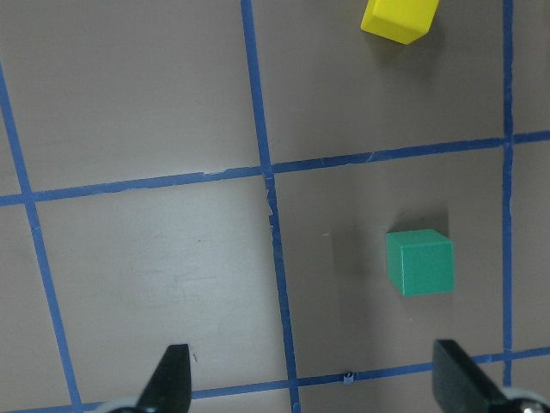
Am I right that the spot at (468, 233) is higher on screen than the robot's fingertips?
Yes
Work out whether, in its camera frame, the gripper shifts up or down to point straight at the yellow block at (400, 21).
Up
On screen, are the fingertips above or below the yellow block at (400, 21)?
Below
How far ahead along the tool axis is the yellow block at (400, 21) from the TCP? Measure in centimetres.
19.1cm
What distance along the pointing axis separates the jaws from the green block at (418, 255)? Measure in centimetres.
20.7cm
